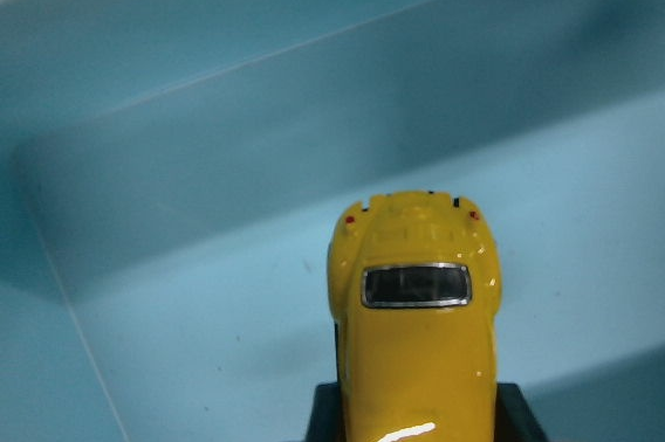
Wrist camera up/down from the gripper's centerline toward the yellow beetle car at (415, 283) ... up
the yellow beetle car left-right offset from the gripper axis (centimetres; count right as positive) ... -0.3
